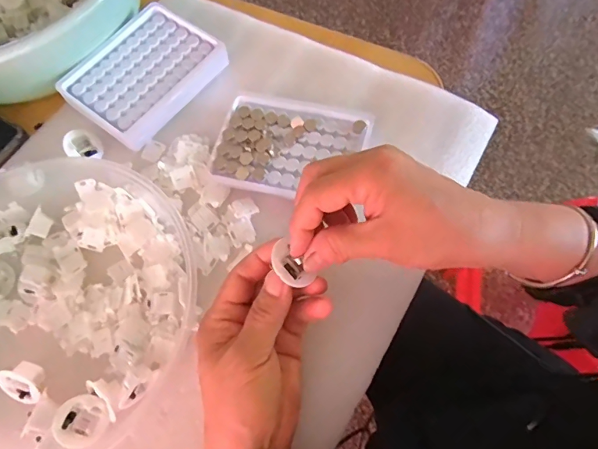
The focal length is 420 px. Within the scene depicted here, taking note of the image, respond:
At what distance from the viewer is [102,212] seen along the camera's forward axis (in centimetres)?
33.8

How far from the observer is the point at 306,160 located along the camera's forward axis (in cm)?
36.2

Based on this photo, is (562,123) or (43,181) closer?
(43,181)

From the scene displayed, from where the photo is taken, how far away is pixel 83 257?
34.1 cm

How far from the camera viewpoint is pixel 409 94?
0.39 m

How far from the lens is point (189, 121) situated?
0.40m

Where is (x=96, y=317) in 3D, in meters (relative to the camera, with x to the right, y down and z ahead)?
(-0.152, 0.069, 0.315)

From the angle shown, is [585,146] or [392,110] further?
[585,146]

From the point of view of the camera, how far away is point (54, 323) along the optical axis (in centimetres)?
32.0

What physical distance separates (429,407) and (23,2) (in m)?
0.57

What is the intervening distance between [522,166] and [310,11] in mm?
844

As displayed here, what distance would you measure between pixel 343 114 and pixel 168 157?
16.0 centimetres

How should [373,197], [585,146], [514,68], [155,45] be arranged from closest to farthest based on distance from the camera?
[373,197]
[155,45]
[585,146]
[514,68]

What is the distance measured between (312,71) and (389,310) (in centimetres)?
23.4

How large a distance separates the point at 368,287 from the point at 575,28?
148.6cm

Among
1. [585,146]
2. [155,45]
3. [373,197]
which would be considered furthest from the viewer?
[585,146]

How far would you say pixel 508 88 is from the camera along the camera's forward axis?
1262 mm

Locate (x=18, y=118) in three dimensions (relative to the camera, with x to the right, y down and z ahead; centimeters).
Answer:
(-27.6, -10.4, 41.4)

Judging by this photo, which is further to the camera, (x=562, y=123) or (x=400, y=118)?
(x=562, y=123)

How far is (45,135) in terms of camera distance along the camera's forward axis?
407mm

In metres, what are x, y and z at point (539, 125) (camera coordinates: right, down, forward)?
(0.689, -0.283, 1.207)

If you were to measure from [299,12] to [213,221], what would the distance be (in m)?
1.31

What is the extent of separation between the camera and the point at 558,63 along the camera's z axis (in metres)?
1.28
